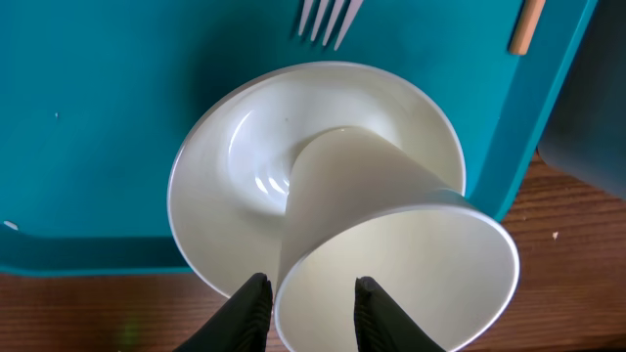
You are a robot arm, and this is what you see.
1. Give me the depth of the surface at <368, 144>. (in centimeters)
12.9 centimeters
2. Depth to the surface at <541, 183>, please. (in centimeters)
19.7 centimeters
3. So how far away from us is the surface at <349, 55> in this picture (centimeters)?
14.5 centimeters
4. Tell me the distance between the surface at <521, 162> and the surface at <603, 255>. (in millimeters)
141 millimeters
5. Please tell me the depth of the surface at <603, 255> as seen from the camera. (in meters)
0.232 meters
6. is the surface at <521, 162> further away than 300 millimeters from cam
nope
